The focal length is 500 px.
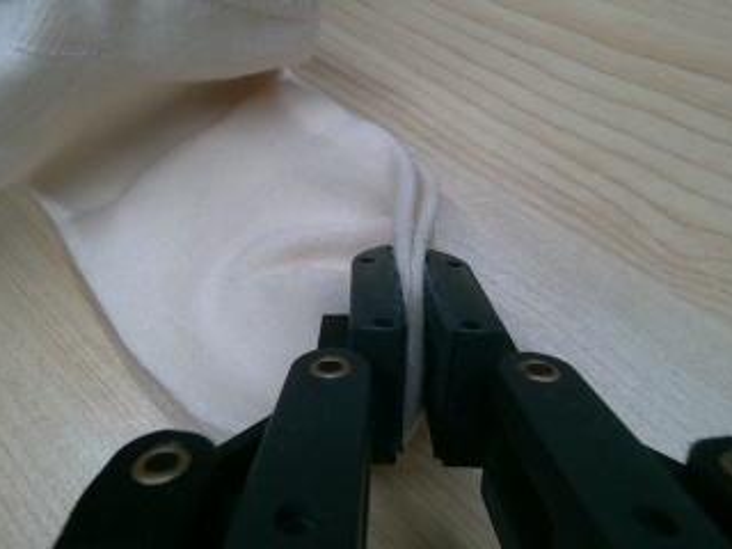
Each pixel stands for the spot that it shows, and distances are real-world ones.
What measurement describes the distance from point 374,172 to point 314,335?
0.150 feet

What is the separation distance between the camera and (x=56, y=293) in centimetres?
12.8

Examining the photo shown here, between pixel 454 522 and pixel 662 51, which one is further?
pixel 662 51

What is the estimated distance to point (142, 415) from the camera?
105mm

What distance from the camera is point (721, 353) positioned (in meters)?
0.103

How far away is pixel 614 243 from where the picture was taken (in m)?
0.118

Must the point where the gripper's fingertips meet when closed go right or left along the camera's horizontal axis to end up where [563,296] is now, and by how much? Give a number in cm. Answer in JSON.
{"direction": "right", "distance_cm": 3.6}

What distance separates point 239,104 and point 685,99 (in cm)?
12.7

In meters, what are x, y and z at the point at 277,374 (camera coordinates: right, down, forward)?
(-0.017, 0.019, 0.097)

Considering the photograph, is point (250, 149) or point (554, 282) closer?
point (554, 282)

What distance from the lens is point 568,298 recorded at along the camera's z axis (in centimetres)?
11.2

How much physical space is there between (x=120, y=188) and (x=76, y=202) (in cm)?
1.1

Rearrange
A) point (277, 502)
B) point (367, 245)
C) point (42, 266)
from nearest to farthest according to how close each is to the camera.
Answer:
point (277, 502), point (367, 245), point (42, 266)

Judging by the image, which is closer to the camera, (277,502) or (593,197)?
(277,502)

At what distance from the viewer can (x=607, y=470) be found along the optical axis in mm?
52

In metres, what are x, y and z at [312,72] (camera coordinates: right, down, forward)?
(-0.017, -0.065, 0.159)

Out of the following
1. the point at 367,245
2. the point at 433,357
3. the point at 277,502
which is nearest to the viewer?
the point at 277,502

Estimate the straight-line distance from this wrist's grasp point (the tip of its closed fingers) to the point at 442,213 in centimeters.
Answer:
2.5

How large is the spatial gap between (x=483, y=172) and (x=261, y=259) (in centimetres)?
6.3

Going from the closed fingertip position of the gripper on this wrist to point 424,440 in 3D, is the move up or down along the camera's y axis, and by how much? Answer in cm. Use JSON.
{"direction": "down", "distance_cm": 2.4}

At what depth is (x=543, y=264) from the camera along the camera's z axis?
117mm

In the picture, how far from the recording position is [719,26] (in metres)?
0.149

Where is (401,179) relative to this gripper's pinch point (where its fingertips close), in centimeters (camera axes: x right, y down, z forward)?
(0.0, -2.9, 0.5)

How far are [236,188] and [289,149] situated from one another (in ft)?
0.061

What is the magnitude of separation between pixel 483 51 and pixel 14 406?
0.160m

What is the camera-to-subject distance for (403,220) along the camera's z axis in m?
0.109

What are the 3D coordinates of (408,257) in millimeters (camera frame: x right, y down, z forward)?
(9, -4, 102)
